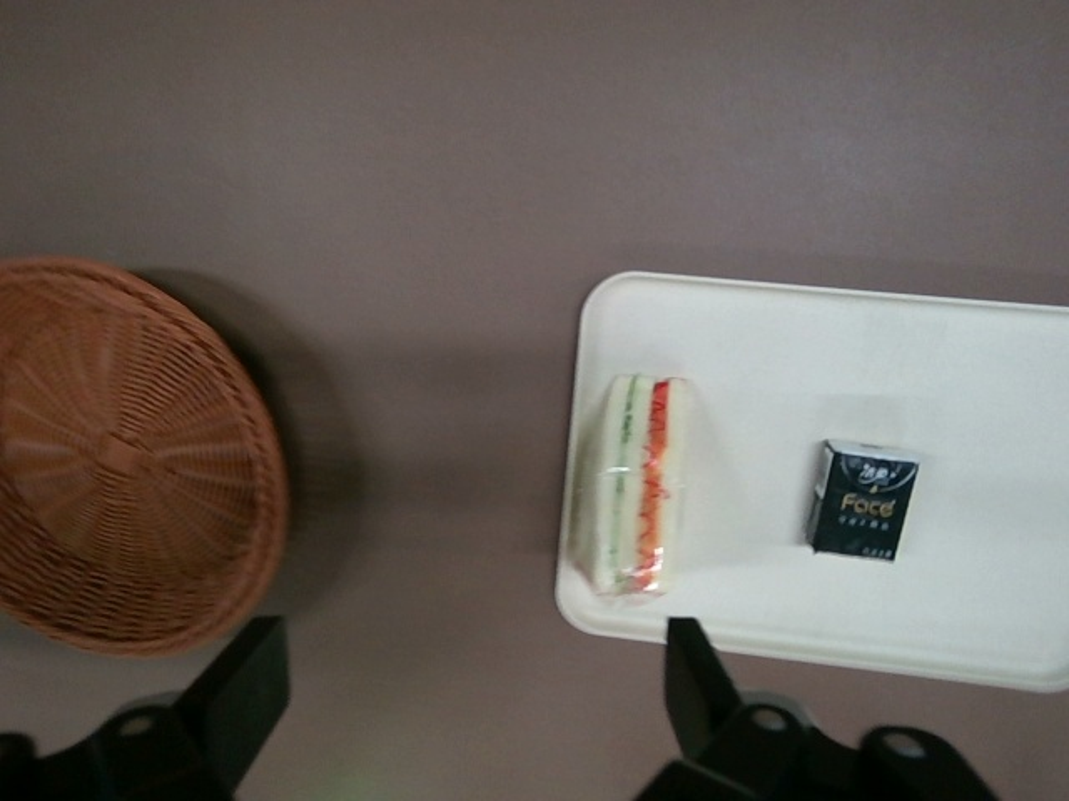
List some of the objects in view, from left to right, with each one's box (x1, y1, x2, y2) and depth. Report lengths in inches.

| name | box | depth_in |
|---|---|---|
| brown wicker basket | [0, 257, 289, 656] | 19.4 |
| white plastic tray | [556, 274, 1069, 691] | 17.7 |
| wrapped sandwich | [576, 375, 688, 596] | 15.6 |
| small black box | [807, 441, 919, 561] | 16.2 |

